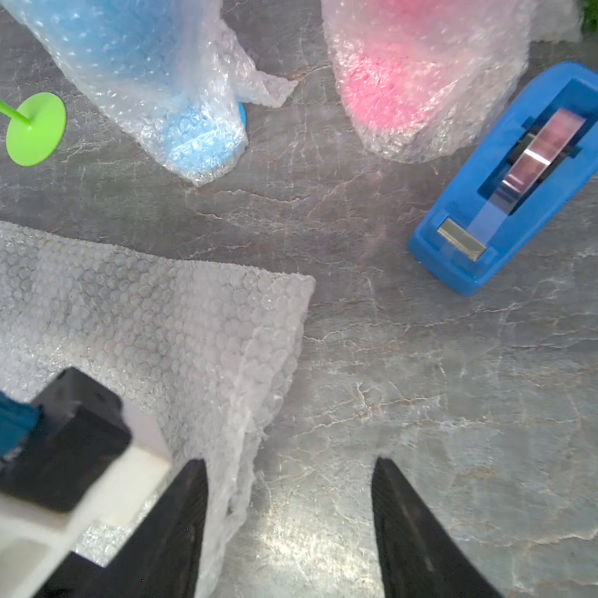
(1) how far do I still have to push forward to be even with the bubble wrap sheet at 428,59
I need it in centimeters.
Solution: 16.6 centimeters
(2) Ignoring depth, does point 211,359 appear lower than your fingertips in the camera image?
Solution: No
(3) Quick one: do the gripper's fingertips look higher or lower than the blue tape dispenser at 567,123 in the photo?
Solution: Lower
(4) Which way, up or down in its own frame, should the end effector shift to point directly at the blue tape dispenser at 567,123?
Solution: Up
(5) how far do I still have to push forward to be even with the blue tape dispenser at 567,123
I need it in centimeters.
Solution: 11.8 centimeters
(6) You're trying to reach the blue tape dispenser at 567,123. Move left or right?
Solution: Right
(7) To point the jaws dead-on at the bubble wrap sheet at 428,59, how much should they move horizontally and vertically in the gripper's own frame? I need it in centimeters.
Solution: 8.0 centimeters right, 11.3 centimeters up
